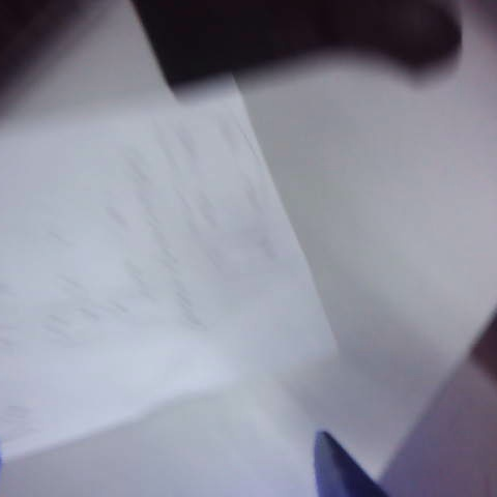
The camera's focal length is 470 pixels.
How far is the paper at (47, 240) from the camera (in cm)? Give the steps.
True size ≈ 21.3 cm
Opposite edges: (14, 128), (103, 428)
Size in pixels = √((103 − 14)² + (428 − 128)²) = 313 px
Depth = focal length × true size ÷ size in pixels = 470 × 21.3 ÷ 313 = 32.0 cm
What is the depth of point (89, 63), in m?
0.358
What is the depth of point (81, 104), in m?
0.348
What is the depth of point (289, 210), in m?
0.348
